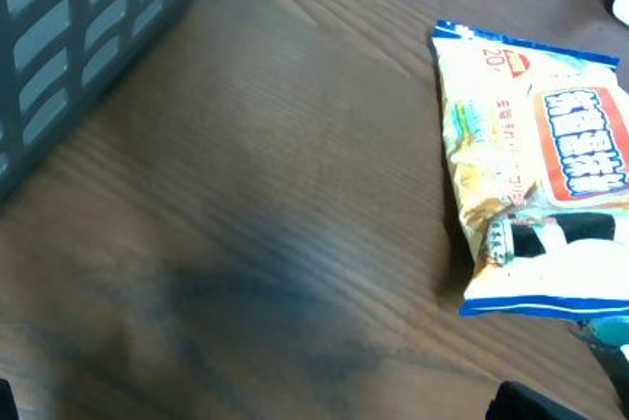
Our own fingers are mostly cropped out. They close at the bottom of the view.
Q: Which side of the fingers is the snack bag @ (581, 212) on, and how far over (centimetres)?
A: 15.4 to the right
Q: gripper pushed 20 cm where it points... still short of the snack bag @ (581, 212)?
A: no
